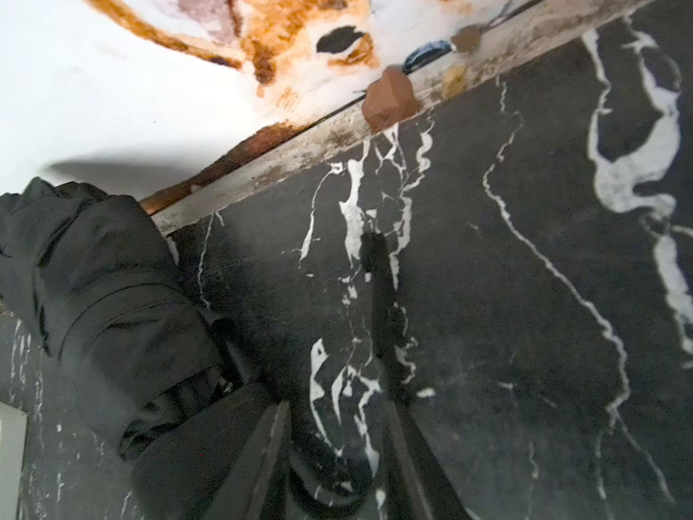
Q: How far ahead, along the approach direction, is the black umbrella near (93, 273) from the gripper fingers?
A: 6.0 centimetres
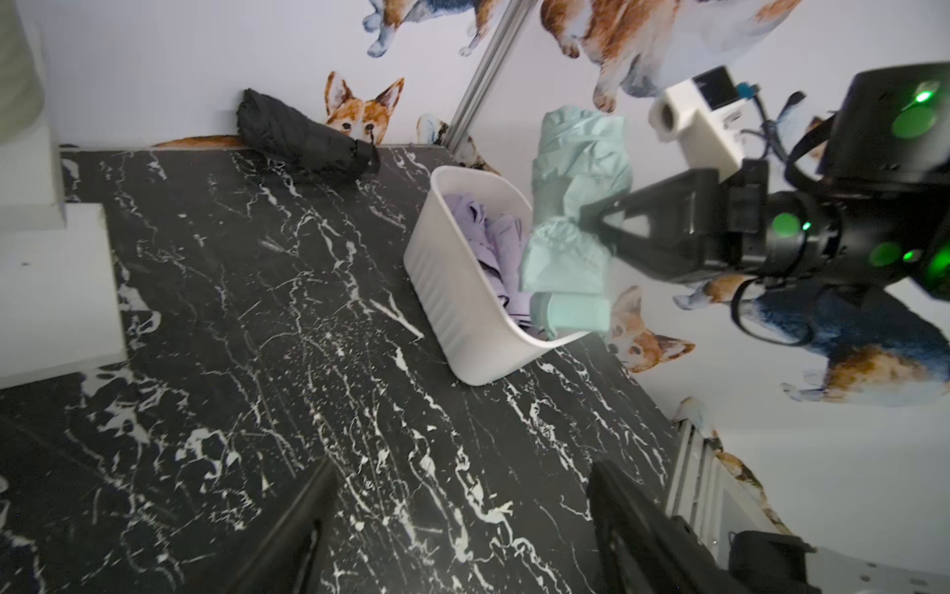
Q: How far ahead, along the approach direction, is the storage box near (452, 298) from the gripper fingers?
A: 26.9 centimetres
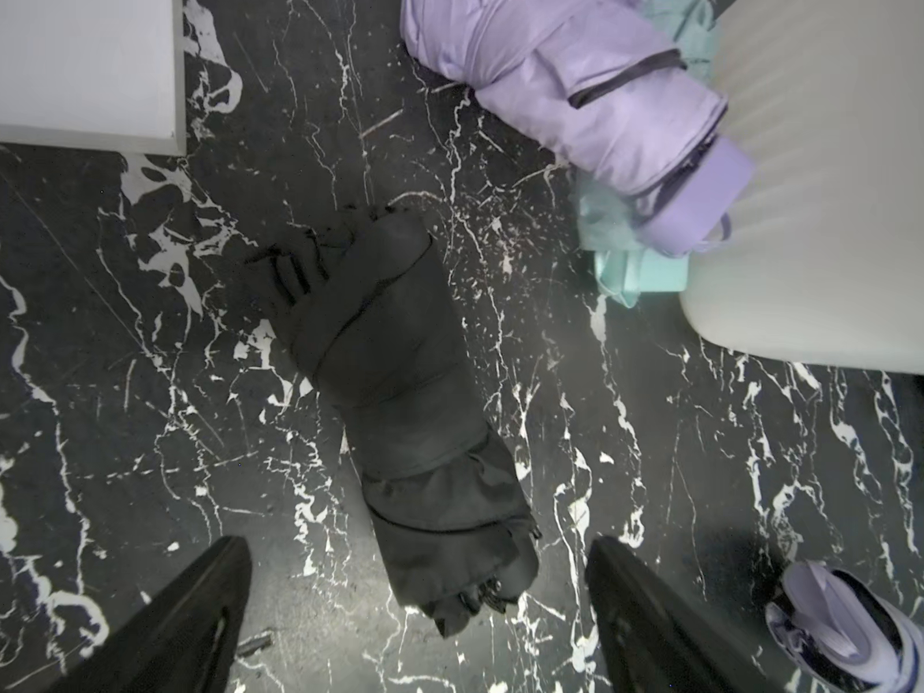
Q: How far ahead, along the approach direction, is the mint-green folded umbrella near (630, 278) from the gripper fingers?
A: 13.7 centimetres
